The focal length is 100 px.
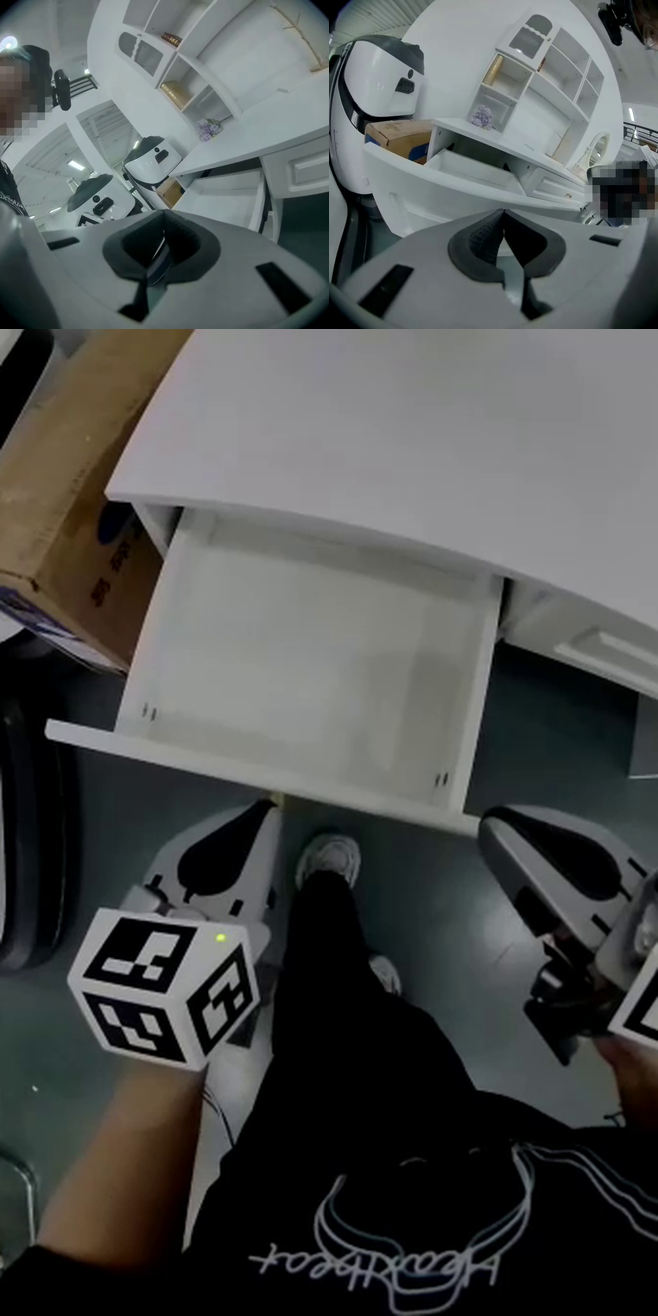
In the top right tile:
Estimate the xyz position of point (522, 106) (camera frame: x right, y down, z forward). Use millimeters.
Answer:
(259, -524, 777)

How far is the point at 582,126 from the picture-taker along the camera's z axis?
690 mm

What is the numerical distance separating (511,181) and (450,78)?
0.95 metres

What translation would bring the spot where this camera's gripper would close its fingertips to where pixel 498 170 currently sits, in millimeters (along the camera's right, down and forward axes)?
(7, -24, 326)

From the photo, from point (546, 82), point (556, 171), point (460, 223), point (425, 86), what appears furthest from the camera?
point (425, 86)

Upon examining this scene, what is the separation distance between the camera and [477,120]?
0.52m

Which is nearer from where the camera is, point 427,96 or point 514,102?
point 514,102

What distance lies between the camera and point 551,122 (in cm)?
85.5

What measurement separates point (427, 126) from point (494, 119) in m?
0.56

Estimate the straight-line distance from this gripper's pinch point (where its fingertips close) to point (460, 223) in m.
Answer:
0.06

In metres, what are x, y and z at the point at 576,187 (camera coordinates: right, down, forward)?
(0.471, 0.134, 0.439)

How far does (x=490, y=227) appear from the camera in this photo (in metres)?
0.08

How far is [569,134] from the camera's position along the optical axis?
2.625ft

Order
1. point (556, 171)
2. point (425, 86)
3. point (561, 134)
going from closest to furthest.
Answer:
point (556, 171) → point (425, 86) → point (561, 134)

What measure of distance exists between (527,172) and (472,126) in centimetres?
32.5

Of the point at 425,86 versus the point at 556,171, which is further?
the point at 425,86

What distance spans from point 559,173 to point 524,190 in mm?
174

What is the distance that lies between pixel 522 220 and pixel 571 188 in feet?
1.81

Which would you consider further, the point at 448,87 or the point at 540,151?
the point at 540,151

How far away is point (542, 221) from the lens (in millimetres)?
74

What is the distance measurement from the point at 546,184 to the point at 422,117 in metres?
1.08

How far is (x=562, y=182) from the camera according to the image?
40.2cm

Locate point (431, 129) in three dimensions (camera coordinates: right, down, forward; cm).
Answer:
(-28.8, -16.3, 39.7)

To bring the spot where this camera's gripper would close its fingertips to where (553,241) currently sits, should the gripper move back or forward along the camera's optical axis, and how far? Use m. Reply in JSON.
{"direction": "back", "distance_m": 0.067}

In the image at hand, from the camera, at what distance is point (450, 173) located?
386 millimetres

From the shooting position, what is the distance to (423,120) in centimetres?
45.7

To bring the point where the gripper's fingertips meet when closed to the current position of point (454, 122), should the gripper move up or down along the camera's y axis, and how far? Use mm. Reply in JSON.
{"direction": "up", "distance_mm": 204}
